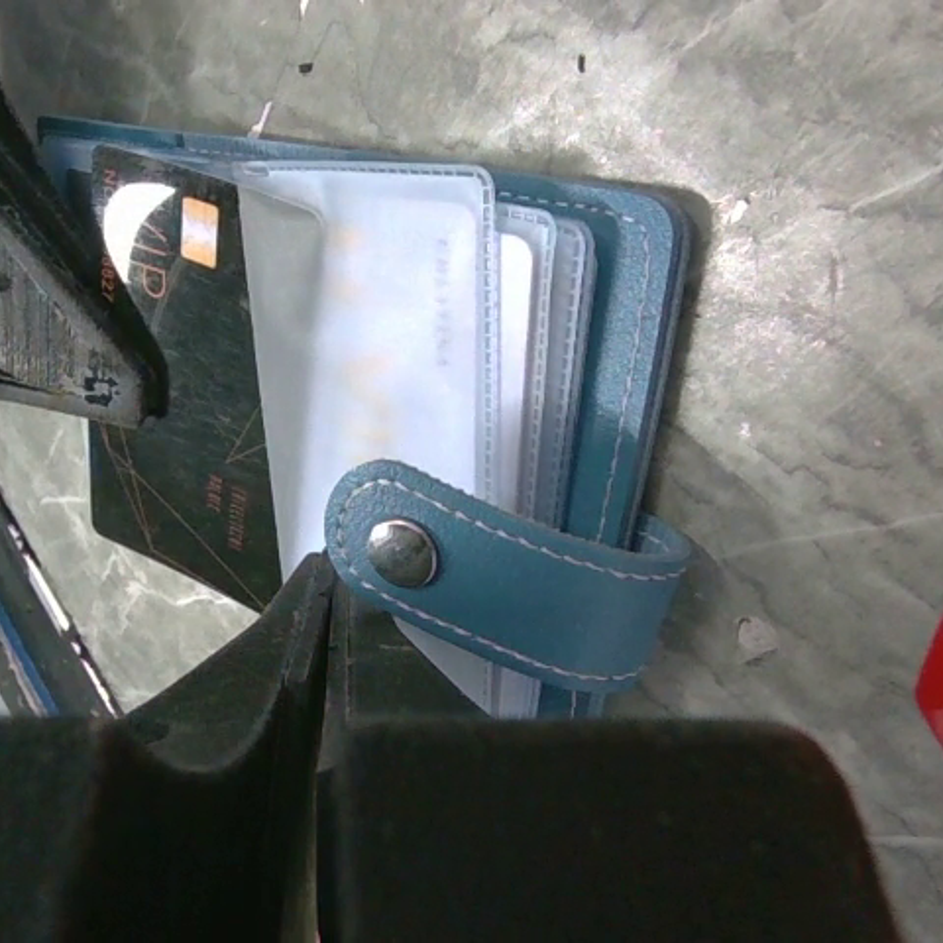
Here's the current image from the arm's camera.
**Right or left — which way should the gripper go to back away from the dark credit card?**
right

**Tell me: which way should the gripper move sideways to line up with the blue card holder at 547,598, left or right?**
right

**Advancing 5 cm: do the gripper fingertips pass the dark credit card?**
yes

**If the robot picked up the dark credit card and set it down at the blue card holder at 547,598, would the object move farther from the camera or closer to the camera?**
closer

